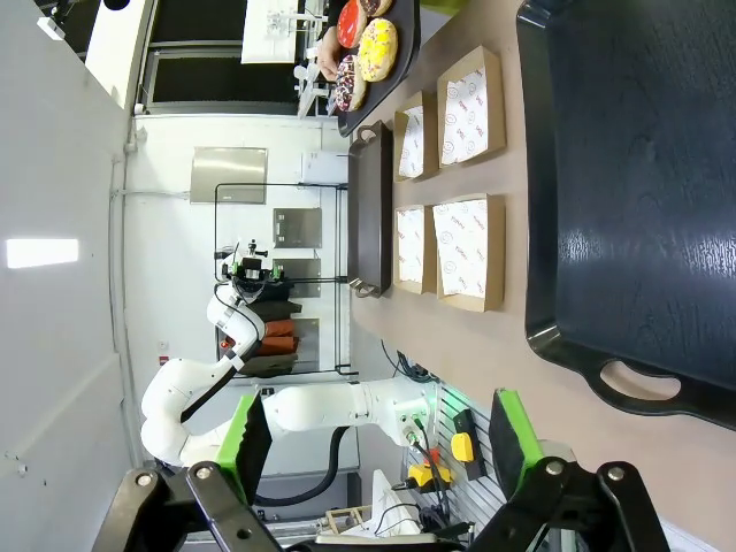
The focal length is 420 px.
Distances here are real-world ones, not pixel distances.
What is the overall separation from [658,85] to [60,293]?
316.2 cm

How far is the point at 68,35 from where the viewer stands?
287.9cm

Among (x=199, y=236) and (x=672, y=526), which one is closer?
(x=672, y=526)

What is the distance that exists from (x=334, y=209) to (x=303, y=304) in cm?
104.2

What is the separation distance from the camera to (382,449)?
142.90 inches

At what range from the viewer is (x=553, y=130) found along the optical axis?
38.4cm

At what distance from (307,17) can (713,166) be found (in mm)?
3199

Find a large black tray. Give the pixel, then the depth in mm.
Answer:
(644, 173), 281 mm

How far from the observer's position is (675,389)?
0.251m

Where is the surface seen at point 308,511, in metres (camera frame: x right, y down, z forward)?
(-0.696, 2.618, 4.322)

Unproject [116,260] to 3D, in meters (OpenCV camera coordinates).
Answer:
(-2.380, -0.231, 3.448)

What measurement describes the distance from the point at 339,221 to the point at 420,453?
358.2 centimetres

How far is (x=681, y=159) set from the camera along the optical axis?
0.244 meters

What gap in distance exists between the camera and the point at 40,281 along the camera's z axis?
2.063 m

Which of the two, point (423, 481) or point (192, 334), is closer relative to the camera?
point (423, 481)

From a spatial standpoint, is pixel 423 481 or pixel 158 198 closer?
pixel 423 481

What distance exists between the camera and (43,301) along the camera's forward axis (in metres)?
2.083

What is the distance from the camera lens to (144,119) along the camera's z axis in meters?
3.631
